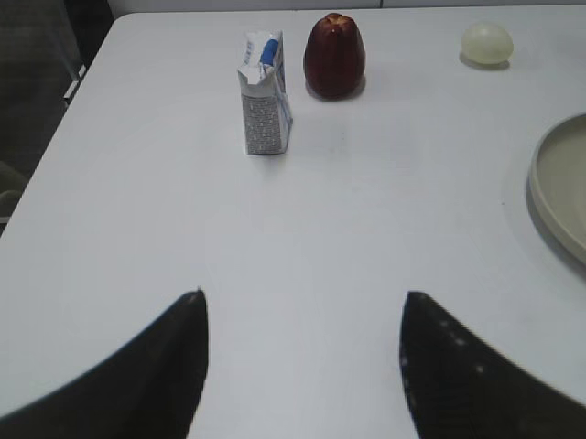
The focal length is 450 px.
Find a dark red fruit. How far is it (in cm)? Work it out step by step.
Position in the image: (334, 57)
Edges: (303, 57), (364, 57)
Span in the image = 364 - 303 = 61 px
Actual span ≈ 6.7 cm
Distance from the camera = focal length * actual span / span in the image = 450 * 6.7 / 61 = 49.4 cm
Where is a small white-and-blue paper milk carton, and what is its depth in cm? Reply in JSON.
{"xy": [264, 96], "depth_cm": 39.6}
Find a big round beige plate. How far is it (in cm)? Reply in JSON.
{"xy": [560, 187], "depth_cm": 40.4}
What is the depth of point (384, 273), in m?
0.357
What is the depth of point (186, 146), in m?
0.461
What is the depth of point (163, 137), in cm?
47.4
